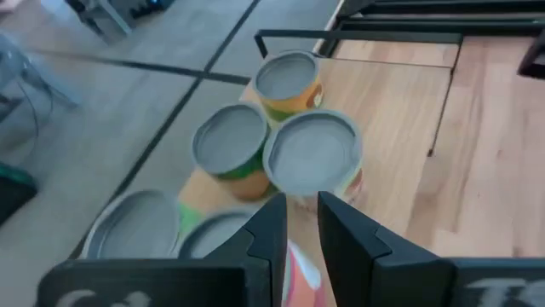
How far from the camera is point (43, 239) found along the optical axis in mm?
1546

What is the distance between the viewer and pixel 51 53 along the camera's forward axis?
9.519 feet

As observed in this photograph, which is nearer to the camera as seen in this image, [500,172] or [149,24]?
[500,172]

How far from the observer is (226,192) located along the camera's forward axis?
25.6cm

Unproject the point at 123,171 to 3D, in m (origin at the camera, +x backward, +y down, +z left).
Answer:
(-1.624, 0.093, 0.897)

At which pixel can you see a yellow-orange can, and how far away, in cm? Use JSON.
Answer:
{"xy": [289, 81], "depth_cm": 25.4}

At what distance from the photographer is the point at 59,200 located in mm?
1677

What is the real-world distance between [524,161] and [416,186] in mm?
221

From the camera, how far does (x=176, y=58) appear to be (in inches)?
83.83

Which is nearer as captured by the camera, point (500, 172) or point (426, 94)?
point (426, 94)

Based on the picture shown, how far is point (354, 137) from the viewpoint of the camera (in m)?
0.173

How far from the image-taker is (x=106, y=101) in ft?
6.945

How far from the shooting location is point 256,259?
0.190 ft

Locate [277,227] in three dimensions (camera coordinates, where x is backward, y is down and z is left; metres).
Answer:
(-0.075, 0.019, -0.001)

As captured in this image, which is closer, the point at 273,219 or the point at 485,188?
the point at 273,219

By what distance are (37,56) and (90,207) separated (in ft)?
8.165

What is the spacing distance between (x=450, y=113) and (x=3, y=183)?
2.297 meters

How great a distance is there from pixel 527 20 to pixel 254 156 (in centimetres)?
46.9
